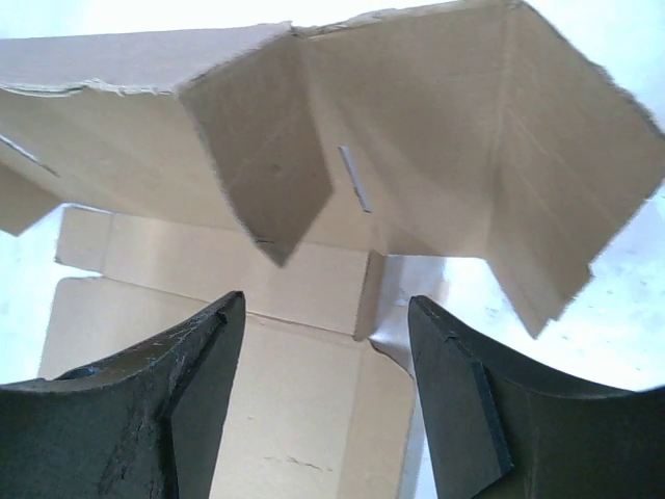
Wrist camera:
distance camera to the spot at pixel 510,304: 0.25 metres
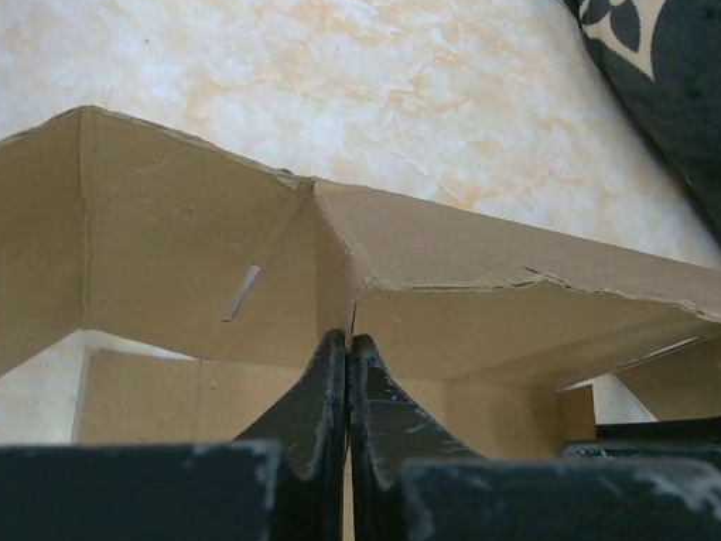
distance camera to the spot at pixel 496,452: 0.37 metres
